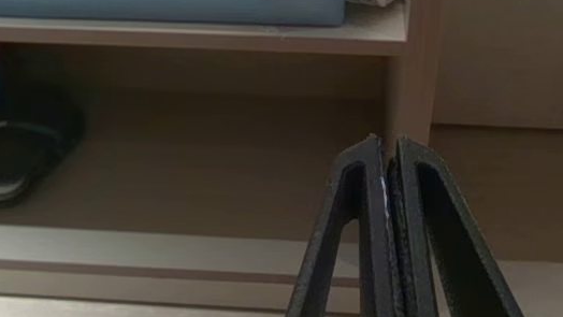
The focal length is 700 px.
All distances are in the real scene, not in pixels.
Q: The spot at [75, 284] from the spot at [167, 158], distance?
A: 0.281 m
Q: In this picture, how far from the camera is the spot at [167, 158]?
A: 1.211 m
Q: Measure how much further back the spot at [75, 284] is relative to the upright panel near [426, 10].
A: 0.280 m
